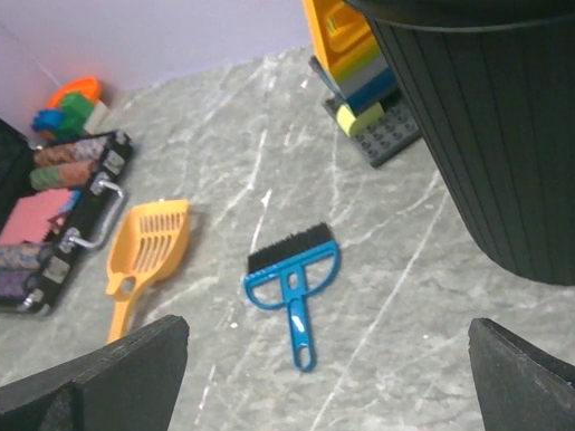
Give me the side offset to the blue brush, measured from the fingertips. A rough figure will do. Left by 65 mm
What is the forward (approach-axis) distance from the jaw tips to the blue brush? A rough figure will do. About 250 mm
